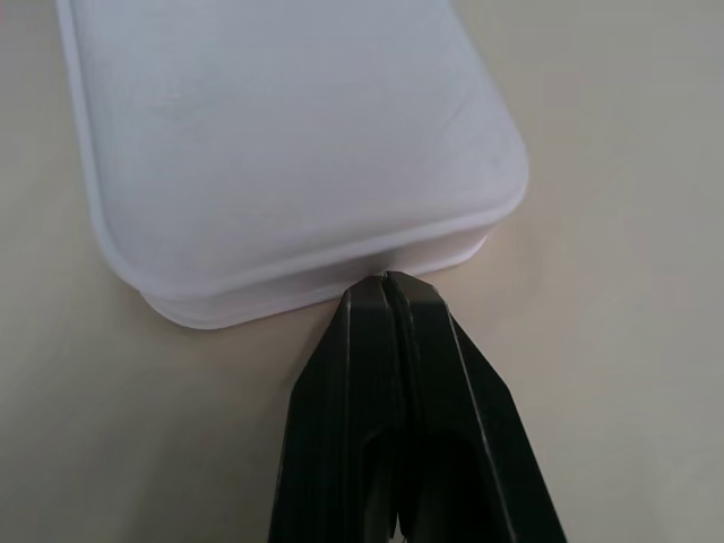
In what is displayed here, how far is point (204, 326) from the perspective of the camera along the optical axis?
9.5 centimetres

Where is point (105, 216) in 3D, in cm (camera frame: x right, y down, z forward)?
(-4.7, -1.0, 8.2)

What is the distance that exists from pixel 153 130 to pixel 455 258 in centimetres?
7.0

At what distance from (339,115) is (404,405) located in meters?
0.060

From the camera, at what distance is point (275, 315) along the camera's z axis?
9.9 cm

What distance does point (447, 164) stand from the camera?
88 mm

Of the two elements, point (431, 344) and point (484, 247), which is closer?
point (431, 344)

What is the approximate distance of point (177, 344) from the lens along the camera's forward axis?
0.096 metres

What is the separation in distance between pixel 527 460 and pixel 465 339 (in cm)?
1.9

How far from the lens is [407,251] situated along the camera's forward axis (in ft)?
0.290

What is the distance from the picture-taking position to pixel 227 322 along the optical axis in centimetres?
9.5

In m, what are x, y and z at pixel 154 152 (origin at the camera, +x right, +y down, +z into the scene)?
(-0.040, -0.023, 0.087)

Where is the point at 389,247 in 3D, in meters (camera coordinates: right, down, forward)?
(0.006, -0.005, 0.084)

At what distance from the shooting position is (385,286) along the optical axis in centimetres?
7.6

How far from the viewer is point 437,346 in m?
0.065

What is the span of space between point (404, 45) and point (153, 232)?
2.72 inches

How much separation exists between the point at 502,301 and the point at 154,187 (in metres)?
0.080

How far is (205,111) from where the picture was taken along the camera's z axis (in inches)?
3.59

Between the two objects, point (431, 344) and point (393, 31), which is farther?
point (393, 31)

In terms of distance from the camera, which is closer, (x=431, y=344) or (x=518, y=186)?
(x=431, y=344)
